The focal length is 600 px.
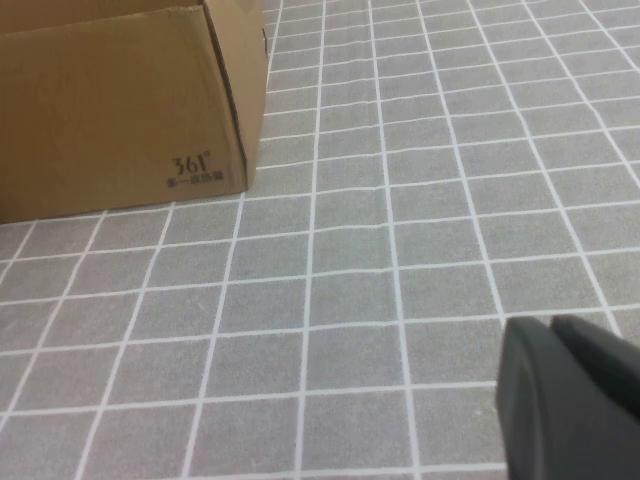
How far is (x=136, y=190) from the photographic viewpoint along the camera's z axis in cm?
39.8

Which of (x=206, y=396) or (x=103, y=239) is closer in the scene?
(x=206, y=396)

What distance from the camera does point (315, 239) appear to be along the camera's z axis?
357 millimetres

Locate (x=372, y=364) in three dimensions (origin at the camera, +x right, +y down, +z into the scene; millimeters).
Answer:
(29, 55, 281)

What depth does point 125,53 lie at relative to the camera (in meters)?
0.329

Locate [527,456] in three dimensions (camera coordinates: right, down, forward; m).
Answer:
(0.026, 0.025, 0.073)

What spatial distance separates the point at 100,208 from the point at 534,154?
289 millimetres

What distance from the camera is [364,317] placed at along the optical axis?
304 mm

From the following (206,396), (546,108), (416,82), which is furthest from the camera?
(416,82)

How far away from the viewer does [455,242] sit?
0.337 m

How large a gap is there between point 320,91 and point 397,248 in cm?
20.8

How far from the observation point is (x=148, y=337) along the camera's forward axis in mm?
316

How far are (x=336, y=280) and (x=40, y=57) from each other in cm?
20.2

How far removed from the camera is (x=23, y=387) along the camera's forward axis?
0.302 metres

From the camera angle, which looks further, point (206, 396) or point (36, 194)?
point (36, 194)

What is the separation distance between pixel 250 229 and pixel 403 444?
17.3 centimetres

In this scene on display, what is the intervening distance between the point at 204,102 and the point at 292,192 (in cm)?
8.3

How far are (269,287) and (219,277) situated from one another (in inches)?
1.27

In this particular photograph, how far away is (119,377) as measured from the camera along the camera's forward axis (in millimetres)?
298

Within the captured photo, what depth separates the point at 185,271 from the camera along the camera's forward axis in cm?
35.1

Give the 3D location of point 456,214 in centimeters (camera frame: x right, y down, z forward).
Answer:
(8.6, -1.9, 35.6)

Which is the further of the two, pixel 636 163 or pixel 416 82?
pixel 416 82

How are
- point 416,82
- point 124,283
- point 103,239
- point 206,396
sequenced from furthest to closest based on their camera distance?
point 416,82
point 103,239
point 124,283
point 206,396
